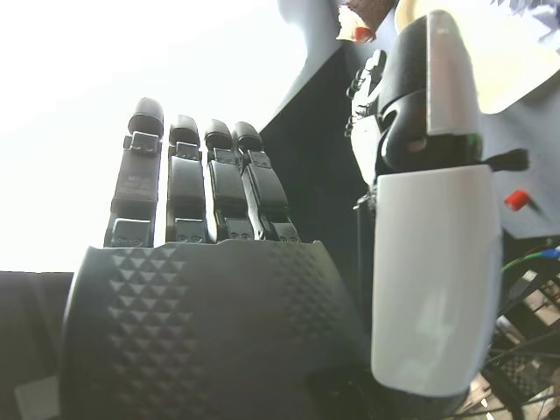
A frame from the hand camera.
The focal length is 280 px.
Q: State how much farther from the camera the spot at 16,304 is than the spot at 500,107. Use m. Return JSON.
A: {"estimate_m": 0.972}
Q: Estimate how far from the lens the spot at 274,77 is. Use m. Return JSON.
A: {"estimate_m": 0.552}
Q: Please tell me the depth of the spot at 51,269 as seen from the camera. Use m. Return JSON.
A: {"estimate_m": 0.535}
